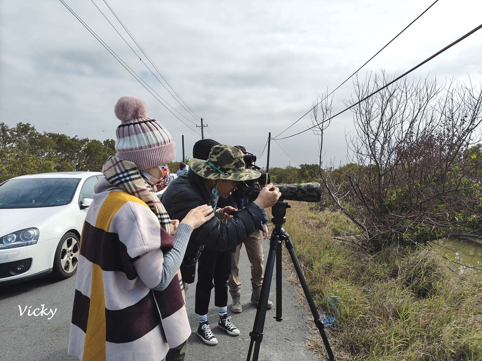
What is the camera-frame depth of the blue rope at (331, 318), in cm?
295.9
